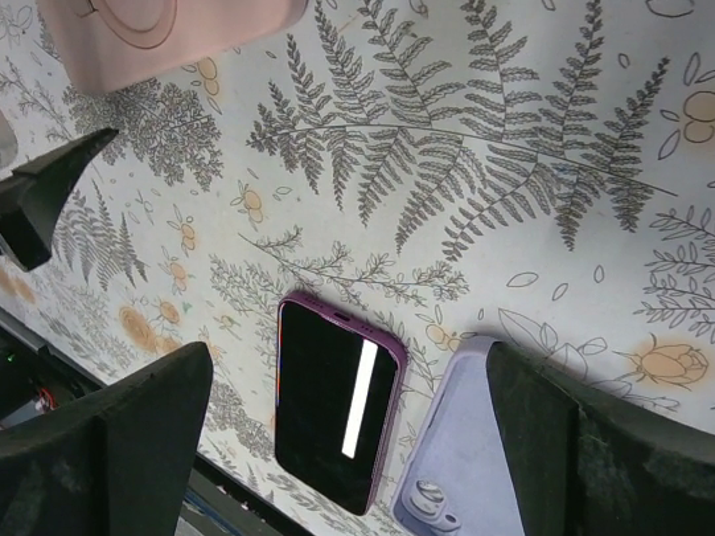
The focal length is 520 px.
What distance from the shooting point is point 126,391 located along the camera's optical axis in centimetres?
10.2

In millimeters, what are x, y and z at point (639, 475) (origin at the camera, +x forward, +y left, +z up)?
(70, -39, -29)

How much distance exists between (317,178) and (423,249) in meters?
0.054

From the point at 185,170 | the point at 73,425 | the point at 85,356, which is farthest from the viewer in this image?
the point at 85,356

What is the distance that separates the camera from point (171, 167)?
0.879 ft

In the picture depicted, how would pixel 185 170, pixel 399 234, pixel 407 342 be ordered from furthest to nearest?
pixel 185 170
pixel 407 342
pixel 399 234

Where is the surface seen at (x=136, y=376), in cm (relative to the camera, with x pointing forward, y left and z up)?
(11.2, 4.9, -2.4)

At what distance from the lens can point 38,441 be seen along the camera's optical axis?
0.251 ft

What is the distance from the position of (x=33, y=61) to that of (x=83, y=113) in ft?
0.137

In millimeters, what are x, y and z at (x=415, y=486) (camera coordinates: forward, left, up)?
(280, -32, -120)

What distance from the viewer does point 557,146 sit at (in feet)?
0.525

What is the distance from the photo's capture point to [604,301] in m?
0.175

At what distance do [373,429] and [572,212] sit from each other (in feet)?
0.506

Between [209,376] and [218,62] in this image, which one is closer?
[209,376]

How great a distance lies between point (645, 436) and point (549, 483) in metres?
0.032

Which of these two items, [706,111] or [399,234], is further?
[399,234]

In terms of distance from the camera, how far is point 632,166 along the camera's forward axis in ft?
0.496

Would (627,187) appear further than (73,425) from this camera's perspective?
Yes

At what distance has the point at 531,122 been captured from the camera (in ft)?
0.528

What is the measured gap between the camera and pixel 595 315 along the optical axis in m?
0.179

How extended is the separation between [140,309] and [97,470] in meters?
0.300

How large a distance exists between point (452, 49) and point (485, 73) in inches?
0.51

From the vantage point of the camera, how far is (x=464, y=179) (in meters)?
0.182
